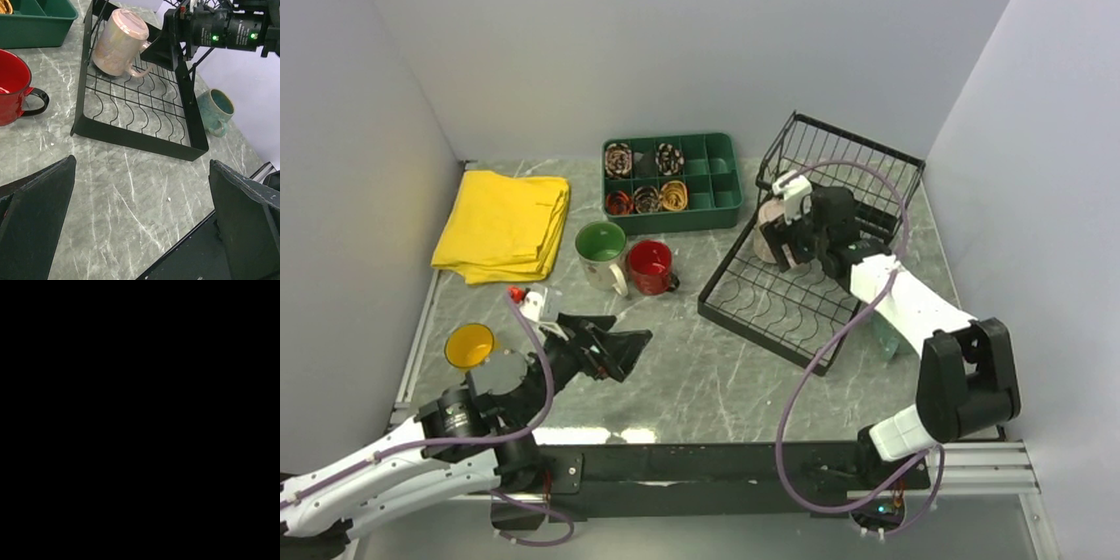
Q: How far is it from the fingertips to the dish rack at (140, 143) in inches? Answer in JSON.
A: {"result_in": 12.2}
